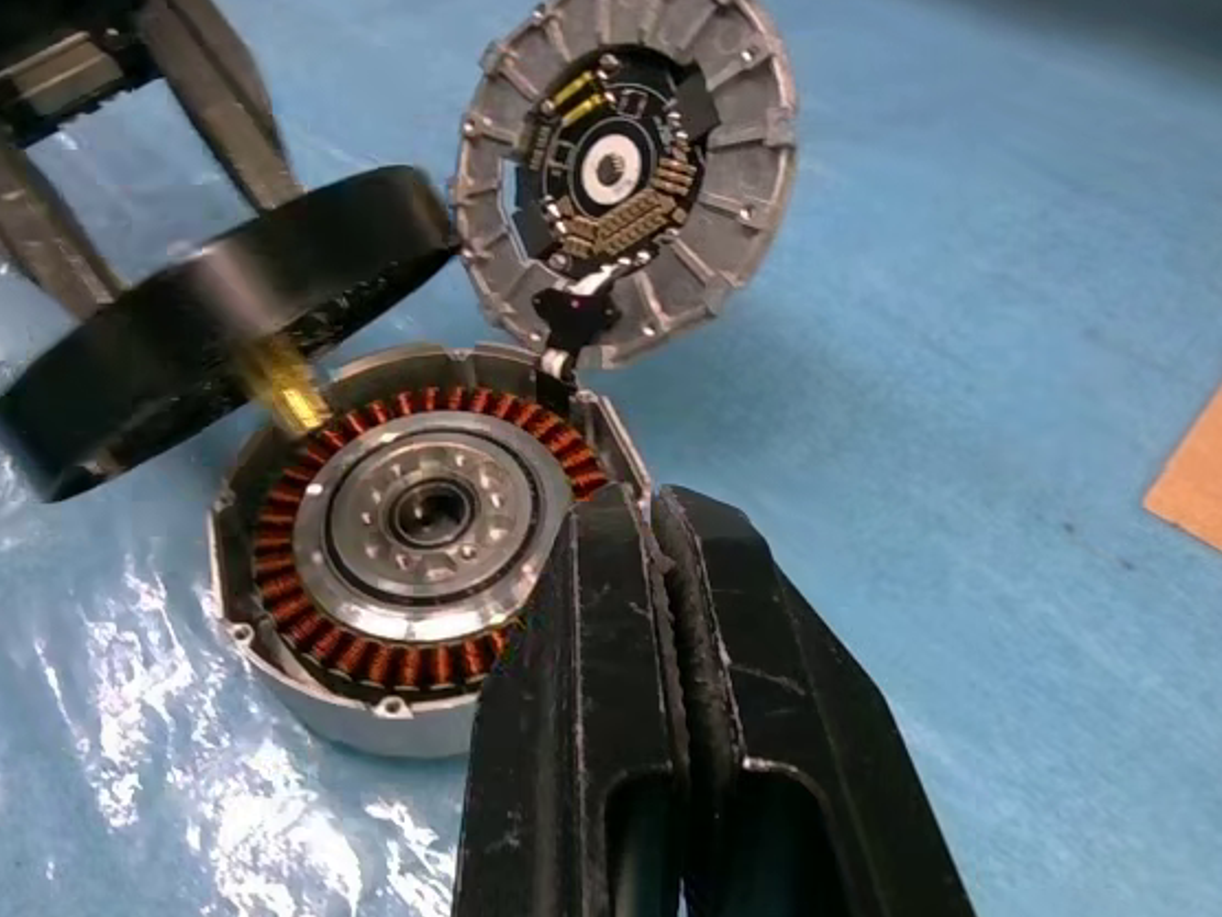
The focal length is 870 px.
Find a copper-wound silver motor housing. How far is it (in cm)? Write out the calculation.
Pixel: (405, 546)
Endpoints: (282, 701), (528, 355)
Span in pixels = √((528 - 282)² + (701 - 355)²) = 425 px
Physical span ≈ 9.1 cm
Distance = focal length × physical span / span in pixels = 870 × 9.1 / 425 = 18.6 cm
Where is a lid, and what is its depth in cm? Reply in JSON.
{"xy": [629, 150], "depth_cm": 19.6}
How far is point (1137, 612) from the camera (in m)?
0.195
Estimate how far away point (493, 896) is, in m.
0.054
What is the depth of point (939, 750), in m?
0.177
